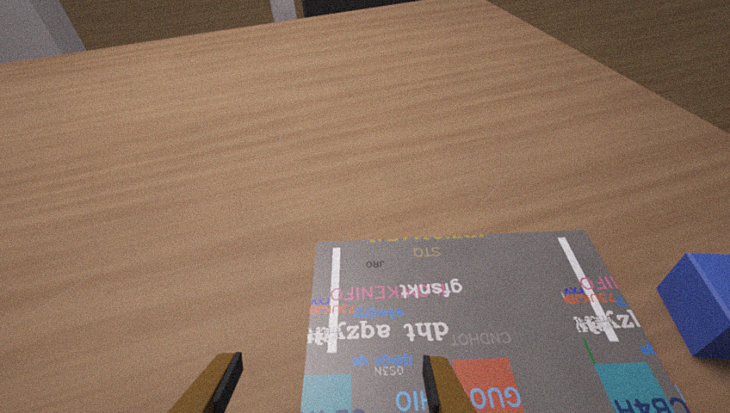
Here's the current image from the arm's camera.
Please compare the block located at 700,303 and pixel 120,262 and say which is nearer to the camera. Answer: The block located at 700,303
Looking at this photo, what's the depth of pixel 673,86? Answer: 72.1 inches
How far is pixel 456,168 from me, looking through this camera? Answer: 8.8 inches
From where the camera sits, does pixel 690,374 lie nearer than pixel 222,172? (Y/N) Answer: Y
